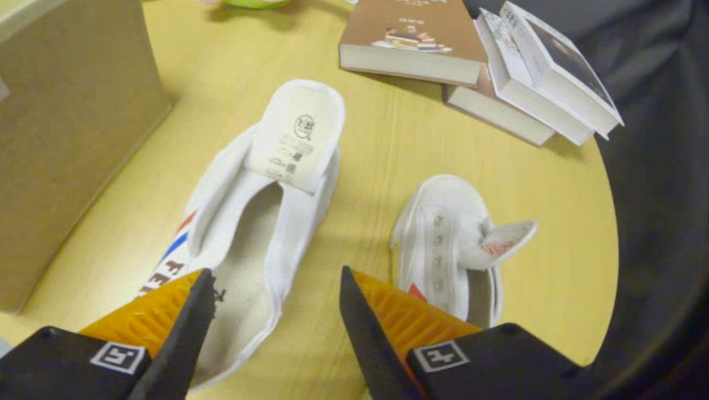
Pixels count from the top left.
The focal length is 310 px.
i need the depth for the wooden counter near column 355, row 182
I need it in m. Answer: It's roughly 0.279 m from the lens.
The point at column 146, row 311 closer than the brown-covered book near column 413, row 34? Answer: Yes.
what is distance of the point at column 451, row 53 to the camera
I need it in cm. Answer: 30.5 cm, roughly.
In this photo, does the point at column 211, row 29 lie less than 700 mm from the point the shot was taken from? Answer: Yes.
